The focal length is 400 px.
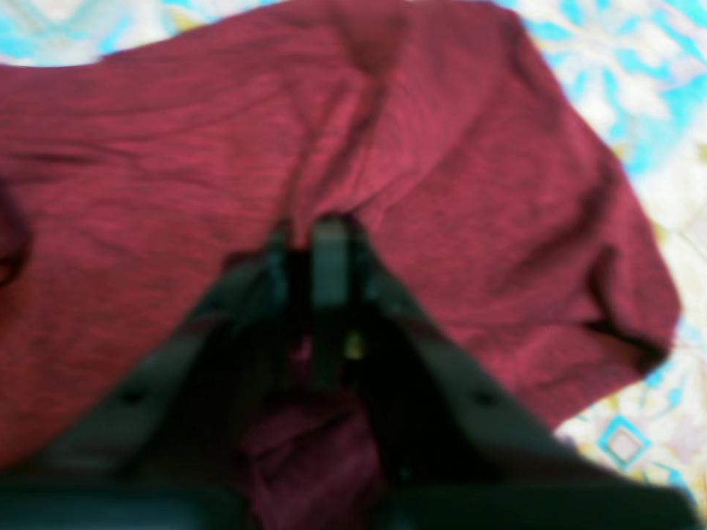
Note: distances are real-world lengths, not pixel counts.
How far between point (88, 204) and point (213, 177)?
4.2cm

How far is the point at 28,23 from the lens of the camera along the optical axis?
14.5cm

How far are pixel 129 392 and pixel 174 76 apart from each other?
12.2cm

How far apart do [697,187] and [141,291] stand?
195 millimetres

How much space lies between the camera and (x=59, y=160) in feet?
0.414

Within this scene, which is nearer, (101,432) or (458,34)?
(101,432)

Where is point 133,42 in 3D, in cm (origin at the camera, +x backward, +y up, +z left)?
(-14.7, 8.6, 8.5)

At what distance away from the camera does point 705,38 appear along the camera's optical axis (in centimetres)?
15.7

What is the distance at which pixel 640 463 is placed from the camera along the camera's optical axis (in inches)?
5.47

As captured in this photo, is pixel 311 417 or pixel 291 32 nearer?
pixel 311 417

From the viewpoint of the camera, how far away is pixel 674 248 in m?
0.150

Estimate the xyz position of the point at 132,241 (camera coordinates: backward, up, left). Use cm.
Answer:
(-12.3, 0.8, 7.2)

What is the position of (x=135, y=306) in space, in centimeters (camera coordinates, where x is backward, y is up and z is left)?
(-12.0, -1.3, 6.9)

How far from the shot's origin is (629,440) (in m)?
0.140

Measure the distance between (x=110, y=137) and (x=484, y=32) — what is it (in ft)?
0.457

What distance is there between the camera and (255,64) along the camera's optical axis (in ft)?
0.467

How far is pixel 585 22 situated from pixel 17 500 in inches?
8.03

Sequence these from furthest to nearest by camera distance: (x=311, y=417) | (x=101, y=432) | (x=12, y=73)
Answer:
(x=12, y=73) → (x=311, y=417) → (x=101, y=432)

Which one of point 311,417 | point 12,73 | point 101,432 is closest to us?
point 101,432

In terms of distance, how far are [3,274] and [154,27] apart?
0.345 feet

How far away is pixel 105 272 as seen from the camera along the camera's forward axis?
0.121m

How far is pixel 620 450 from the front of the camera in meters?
0.139

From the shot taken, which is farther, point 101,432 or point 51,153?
point 51,153
